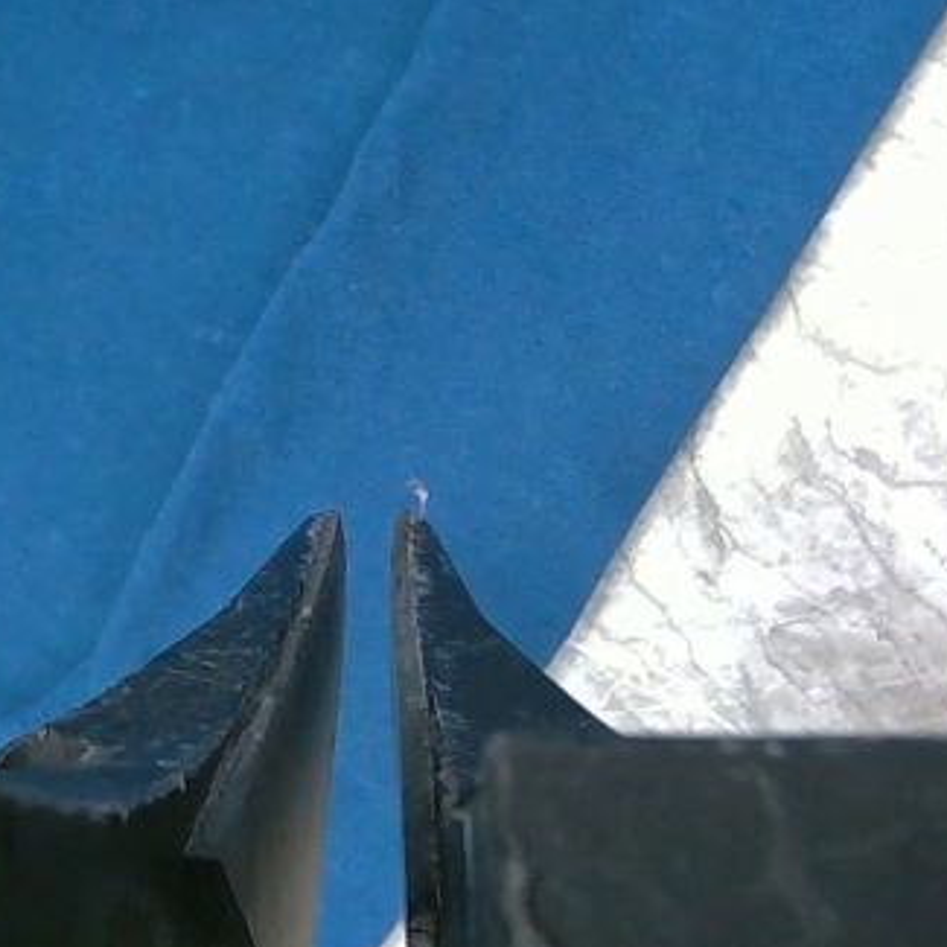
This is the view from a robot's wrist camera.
Quick sanity check: is the blue cloth @ (211, 129) closer than 0.05 metres to the end effector tips?
nope

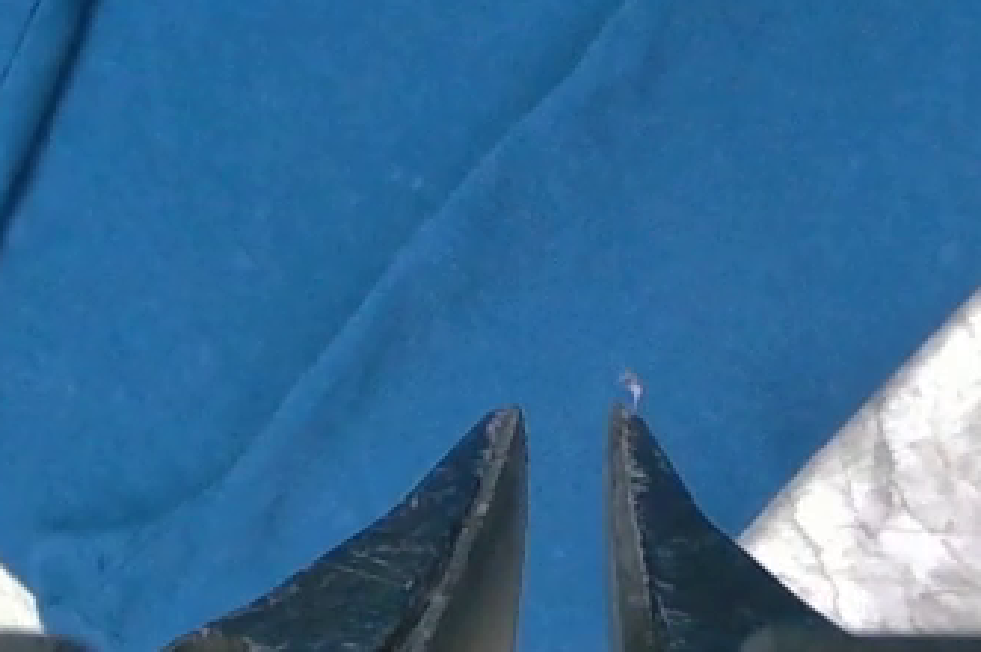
Quick sanity check: is the blue cloth @ (244, 37) closer than 0.09 metres to the end effector tips?
nope

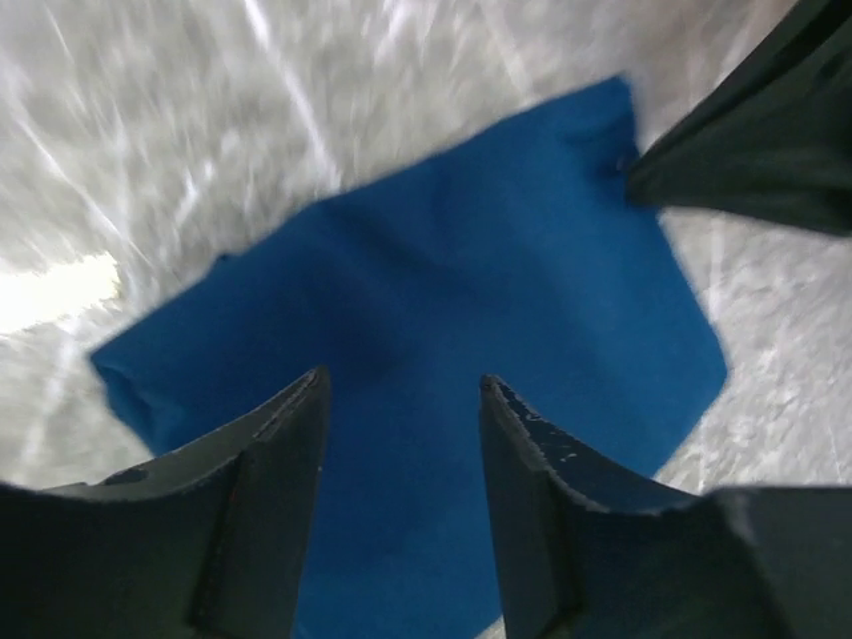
Quick sanity check: is the blue cloth @ (501, 258) closer than 0.05 metres to the end effector tips?
nope

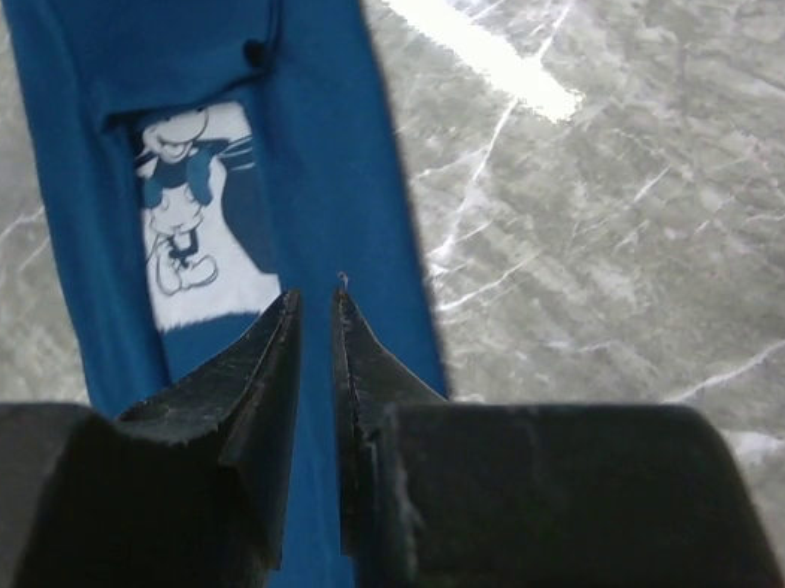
Quick sanity check: is the blue cloth @ (155, 9) closer than 0.6 metres to the end effector tips?
yep

